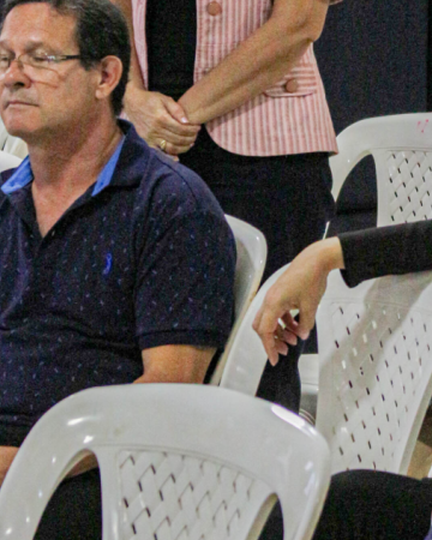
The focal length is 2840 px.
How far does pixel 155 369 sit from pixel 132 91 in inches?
48.9

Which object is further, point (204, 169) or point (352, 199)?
point (352, 199)

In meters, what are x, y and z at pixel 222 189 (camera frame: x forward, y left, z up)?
(5.20, -0.01, 0.15)

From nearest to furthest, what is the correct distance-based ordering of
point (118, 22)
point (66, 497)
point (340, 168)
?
point (66, 497) < point (118, 22) < point (340, 168)

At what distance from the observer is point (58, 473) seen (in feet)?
11.4

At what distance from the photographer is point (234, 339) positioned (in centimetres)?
425

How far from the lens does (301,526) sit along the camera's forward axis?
9.96 feet

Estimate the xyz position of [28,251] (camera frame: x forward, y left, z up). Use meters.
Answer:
(4.29, 0.28, 0.03)

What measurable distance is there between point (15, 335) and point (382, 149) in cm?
204

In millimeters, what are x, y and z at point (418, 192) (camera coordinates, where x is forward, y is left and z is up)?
(6118, -437, 167)

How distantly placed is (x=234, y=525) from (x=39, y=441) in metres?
0.32

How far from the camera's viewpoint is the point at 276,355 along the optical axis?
4.00m

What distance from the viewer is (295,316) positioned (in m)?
4.01

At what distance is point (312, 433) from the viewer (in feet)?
10.5

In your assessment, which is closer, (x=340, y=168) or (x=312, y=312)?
(x=312, y=312)

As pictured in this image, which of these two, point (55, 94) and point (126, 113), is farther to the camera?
point (126, 113)

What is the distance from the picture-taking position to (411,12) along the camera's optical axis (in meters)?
8.23

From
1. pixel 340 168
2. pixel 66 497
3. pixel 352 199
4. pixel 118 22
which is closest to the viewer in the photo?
pixel 66 497

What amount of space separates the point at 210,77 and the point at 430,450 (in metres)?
0.86

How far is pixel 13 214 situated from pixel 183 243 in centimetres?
33

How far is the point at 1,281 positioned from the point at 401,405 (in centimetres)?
64

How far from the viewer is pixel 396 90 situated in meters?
8.29

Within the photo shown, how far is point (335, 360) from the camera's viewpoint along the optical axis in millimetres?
4447
